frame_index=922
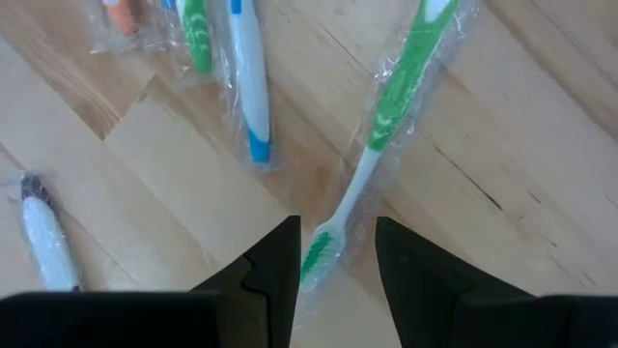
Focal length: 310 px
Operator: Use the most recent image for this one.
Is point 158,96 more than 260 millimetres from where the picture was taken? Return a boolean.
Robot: false
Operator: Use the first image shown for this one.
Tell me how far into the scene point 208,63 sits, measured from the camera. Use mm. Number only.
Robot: 124
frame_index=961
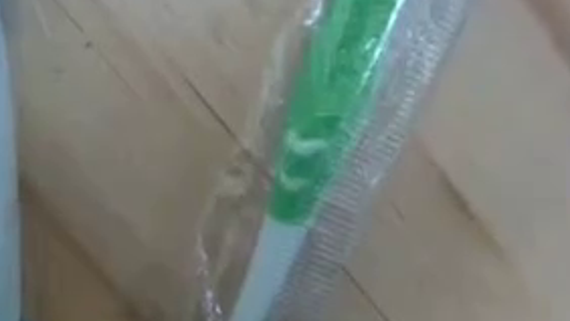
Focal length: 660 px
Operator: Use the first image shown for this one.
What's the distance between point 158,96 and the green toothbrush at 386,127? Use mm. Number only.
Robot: 101
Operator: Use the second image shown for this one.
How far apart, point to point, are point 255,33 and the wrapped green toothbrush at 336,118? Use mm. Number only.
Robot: 18
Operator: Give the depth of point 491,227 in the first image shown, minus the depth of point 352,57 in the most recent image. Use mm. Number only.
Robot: 21
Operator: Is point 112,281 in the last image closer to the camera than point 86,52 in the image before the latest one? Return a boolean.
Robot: true
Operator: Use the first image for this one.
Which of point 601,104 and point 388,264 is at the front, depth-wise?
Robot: point 388,264
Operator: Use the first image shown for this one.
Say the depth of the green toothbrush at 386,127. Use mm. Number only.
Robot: 121
